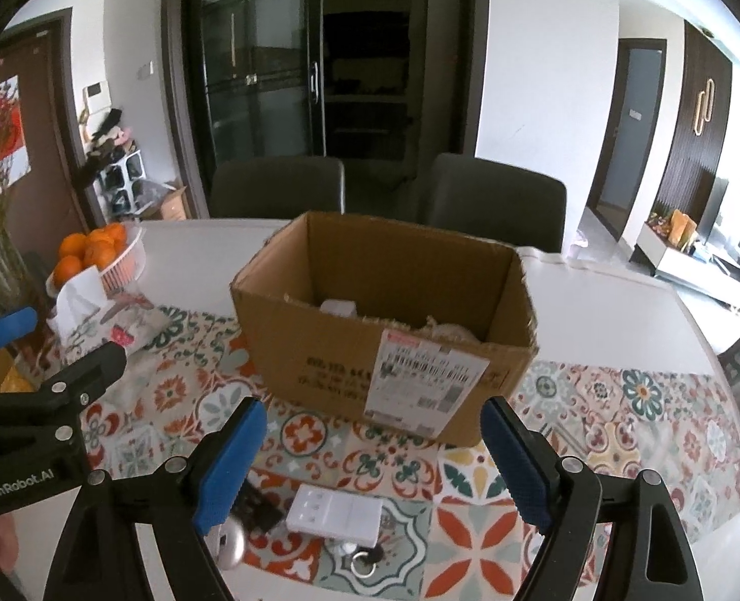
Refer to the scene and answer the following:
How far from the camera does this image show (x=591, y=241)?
222.2cm

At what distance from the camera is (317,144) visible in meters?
1.415

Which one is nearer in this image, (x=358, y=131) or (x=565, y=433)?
(x=565, y=433)

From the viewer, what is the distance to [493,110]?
1.071 m

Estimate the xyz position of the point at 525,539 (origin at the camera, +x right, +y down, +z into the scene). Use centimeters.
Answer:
(14.8, 22.4, 20.4)

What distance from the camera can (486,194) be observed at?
27.85 inches

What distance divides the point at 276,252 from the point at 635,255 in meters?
2.932

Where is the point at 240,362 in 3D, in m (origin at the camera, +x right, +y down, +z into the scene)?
(-0.164, 0.077, 0.366)

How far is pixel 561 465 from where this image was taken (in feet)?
0.214

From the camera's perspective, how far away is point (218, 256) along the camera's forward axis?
552 millimetres

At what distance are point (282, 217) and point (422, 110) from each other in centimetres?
108.6

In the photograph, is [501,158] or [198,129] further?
[198,129]

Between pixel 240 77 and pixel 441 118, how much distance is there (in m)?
1.049

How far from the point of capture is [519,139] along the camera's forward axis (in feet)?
3.697

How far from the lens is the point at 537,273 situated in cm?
51.9

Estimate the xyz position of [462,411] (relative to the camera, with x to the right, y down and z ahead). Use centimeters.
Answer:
(7.6, 9.1, 23.8)

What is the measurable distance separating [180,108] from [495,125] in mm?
1604

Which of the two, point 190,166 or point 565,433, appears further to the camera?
point 190,166

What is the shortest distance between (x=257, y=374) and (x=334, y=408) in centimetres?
11.7

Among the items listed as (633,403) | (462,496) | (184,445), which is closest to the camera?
(462,496)

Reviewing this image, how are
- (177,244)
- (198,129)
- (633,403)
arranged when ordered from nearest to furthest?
(633,403), (177,244), (198,129)

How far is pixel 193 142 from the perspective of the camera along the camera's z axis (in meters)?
1.430

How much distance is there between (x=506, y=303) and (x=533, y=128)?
1.231 meters
